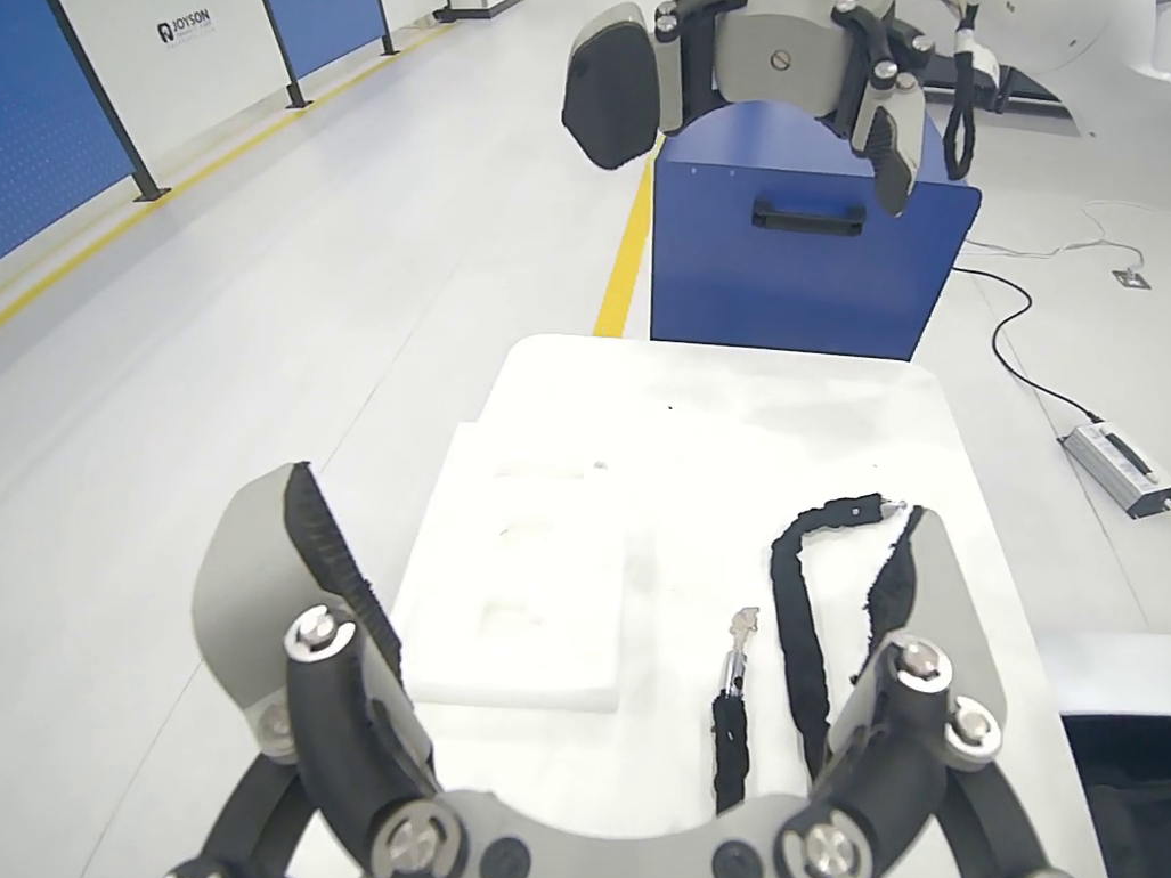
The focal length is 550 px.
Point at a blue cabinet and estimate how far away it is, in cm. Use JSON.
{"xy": [805, 248], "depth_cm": 72.4}
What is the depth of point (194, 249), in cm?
229.9
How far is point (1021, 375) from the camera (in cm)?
170.6
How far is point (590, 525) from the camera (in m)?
0.538
